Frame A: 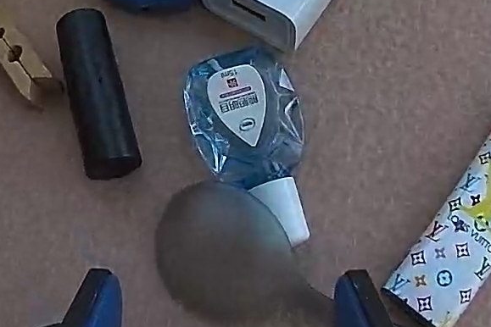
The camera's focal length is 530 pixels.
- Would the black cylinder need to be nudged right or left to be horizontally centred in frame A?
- right
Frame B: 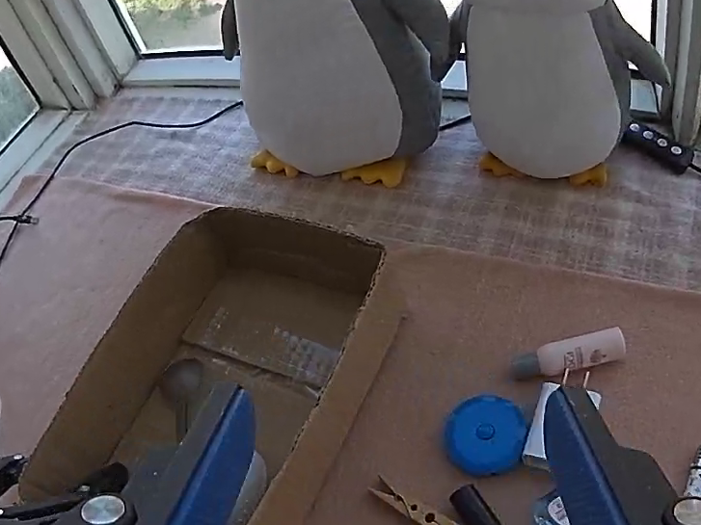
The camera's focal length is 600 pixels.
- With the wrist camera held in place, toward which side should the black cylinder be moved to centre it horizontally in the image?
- left
